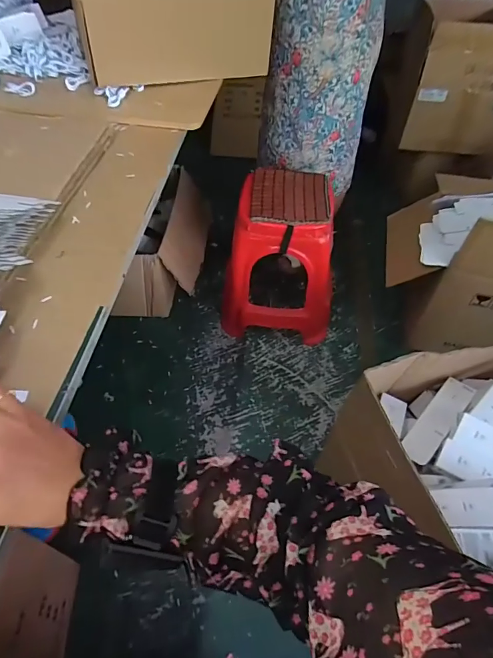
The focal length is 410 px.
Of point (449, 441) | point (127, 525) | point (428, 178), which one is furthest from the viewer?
point (428, 178)

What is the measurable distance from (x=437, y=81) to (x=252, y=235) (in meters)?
1.089

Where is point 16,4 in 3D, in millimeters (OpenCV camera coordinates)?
(-634, -893, 1131)

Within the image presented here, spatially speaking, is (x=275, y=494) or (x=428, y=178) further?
(x=428, y=178)

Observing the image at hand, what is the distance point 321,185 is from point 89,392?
0.971m

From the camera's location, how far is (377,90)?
2233mm

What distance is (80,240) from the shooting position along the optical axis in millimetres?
668

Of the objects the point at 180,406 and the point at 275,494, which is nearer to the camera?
the point at 275,494

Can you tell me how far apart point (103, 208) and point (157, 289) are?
644 millimetres

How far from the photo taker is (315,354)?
143.4cm

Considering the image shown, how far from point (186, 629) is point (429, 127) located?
1.935m

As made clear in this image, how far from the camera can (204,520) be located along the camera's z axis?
33.6 centimetres

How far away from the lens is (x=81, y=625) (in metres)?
0.932

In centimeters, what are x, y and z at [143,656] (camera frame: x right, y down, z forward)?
(-23.3, 73.9, 92.6)

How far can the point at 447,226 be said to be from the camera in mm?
1208

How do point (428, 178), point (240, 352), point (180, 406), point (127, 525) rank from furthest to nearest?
point (428, 178) > point (240, 352) > point (180, 406) > point (127, 525)

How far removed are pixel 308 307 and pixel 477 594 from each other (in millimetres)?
1170

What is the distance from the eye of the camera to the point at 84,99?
0.937 m

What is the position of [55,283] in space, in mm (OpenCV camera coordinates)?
(-280, -66, 602)

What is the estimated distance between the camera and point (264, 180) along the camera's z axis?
1.259 meters

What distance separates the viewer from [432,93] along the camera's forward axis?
1.619 meters

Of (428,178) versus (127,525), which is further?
(428,178)

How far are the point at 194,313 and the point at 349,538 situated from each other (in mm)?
1297
